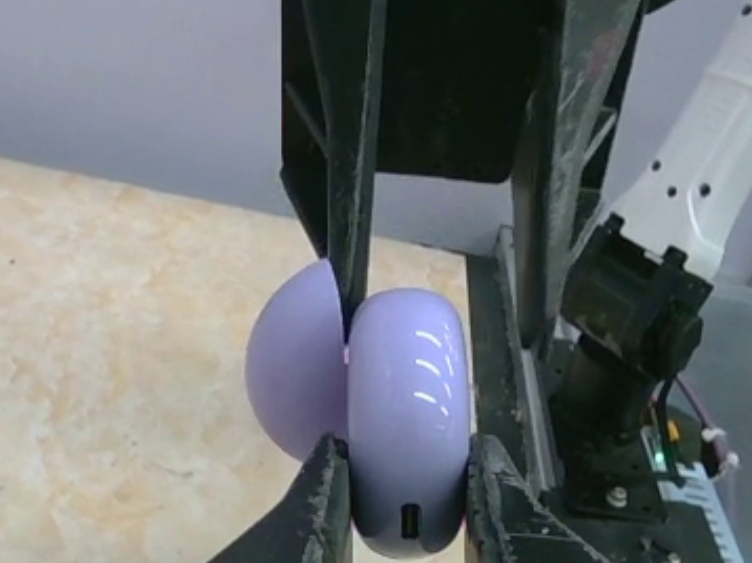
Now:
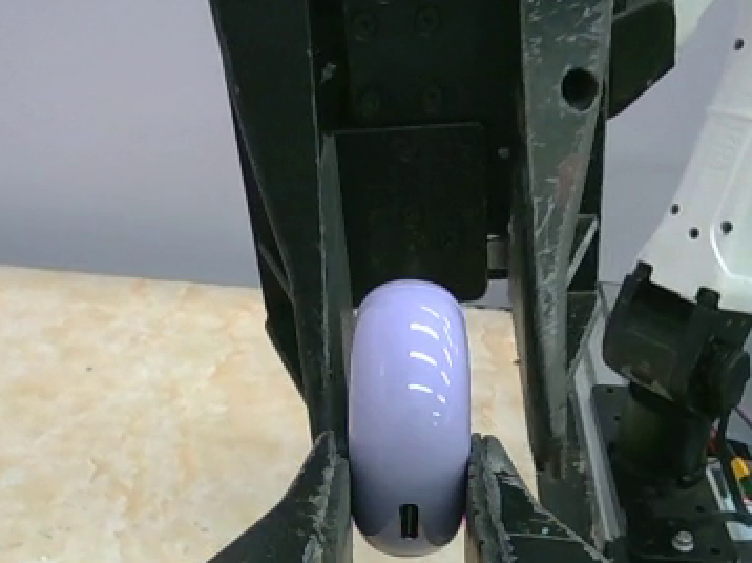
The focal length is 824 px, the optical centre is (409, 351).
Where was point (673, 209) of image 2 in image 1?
[654, 164]
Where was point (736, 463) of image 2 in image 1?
[669, 425]
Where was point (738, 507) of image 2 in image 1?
[669, 468]
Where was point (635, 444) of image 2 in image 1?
[578, 397]
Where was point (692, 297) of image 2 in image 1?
[659, 255]
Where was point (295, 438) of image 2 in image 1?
[233, 358]
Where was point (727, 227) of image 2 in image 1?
[705, 190]
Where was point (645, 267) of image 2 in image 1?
[617, 220]
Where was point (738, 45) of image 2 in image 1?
[746, 10]
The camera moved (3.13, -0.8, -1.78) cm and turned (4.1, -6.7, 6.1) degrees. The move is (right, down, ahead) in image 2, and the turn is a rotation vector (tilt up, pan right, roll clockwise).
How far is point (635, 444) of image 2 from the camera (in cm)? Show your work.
Match in image 1: (578, 397)
Lens distortion: small
Corrected for the turn = (578, 397) rotated by (-4.1, 6.7, -6.1) degrees = (690, 435)
Shift in x = 690 − 635 = 55 px
Pixels from centre = 690 − 409 = 281 px
Depth = (focal length × move right − pixels from centre × move ahead) ÷ shift = (824 × 3.13 − 281 × (-1.78)) ÷ 55 = (2579.12 − (-500.18)) ÷ 55 = 3079.3 ÷ 55 = 56.0 cm
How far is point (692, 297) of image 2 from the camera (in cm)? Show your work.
Match in image 1: (659, 255)
Lens distortion: small
Corrected for the turn = (659, 255) rotated by (-4.1, 6.7, -6.1) degrees = (757, 279)
Shift in x = 757 − 692 = 65 px
Pixels from centre = 757 − 409 = 348 px
Depth = (focal length × move right − pixels from centre × move ahead) ÷ shift = (824 × 3.13 − 348 × (-1.78)) ÷ 65 = (2579.12 − (-619.44)) ÷ 65 = 3198.56 ÷ 65 = 49.2 cm
